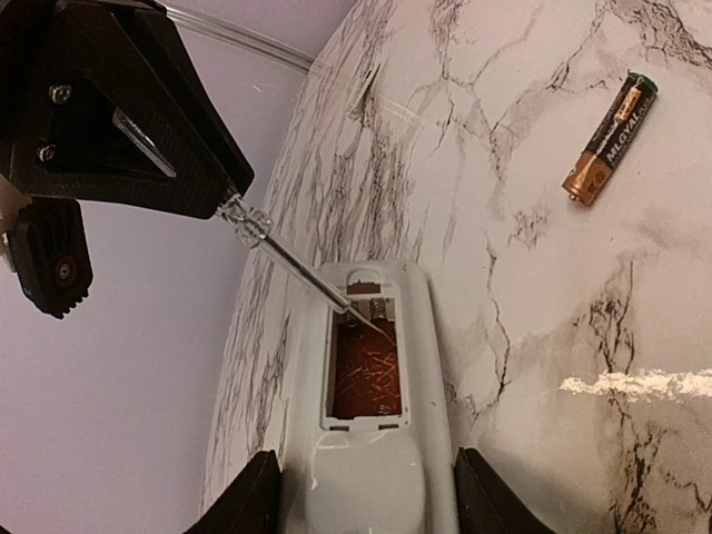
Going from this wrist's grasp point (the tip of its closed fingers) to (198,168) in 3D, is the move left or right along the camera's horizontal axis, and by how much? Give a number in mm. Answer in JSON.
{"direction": "left", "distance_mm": 48}

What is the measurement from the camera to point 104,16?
0.071 metres

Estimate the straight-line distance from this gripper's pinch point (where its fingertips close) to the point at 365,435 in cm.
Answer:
1.1

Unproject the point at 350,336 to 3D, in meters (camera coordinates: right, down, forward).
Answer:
(-0.004, 0.021, 0.127)

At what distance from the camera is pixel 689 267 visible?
0.064 metres

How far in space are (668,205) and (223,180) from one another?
12.1 centimetres

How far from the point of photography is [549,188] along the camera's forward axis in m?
0.110

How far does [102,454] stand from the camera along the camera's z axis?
0.480 metres

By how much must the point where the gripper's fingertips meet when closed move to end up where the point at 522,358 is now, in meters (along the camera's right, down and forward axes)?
(0.046, -0.028, 0.009)

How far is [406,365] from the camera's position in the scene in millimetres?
111

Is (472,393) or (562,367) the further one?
(472,393)

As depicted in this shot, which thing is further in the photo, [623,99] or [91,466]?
[91,466]

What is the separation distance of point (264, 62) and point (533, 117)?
30.87 inches

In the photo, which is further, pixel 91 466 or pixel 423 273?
pixel 91 466

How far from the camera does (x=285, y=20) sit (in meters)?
0.659

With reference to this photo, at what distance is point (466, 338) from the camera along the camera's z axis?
0.412 ft

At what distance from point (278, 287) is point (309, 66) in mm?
617

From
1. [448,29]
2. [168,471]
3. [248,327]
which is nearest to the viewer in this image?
[448,29]

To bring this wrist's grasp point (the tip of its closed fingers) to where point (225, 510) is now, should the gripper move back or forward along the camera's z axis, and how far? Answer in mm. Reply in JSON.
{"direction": "back", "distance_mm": 30}

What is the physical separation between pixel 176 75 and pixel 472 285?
126 mm

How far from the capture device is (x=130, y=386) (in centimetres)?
52.8

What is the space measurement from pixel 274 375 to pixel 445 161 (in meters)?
0.227

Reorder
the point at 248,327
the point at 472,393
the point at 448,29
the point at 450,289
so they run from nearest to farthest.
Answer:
the point at 472,393 → the point at 450,289 → the point at 448,29 → the point at 248,327

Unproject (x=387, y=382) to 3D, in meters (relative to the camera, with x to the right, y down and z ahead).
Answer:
(0.008, 0.033, 0.113)

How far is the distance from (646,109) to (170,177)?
0.141 meters

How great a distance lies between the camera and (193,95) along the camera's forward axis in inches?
4.14

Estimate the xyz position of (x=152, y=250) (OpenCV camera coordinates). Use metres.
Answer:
(-0.363, -0.042, 0.580)
